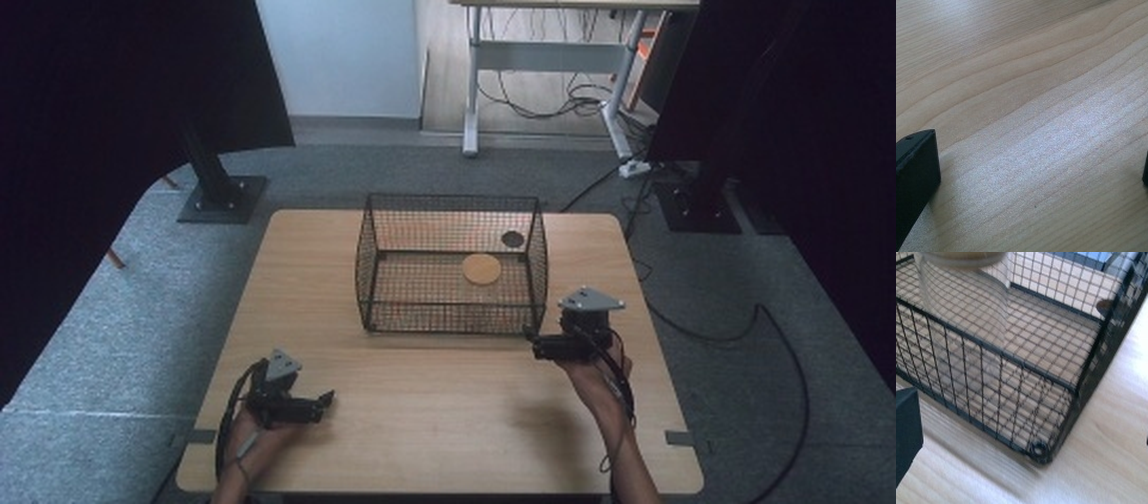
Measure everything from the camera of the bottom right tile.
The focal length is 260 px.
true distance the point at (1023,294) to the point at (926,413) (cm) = 21.0
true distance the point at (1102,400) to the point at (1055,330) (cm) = 10.3
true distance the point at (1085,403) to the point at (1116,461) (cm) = 5.7
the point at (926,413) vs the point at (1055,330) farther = point at (1055,330)
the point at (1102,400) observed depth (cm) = 25.2
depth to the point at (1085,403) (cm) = 24.1
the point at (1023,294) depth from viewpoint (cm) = 35.1
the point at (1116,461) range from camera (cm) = 21.3
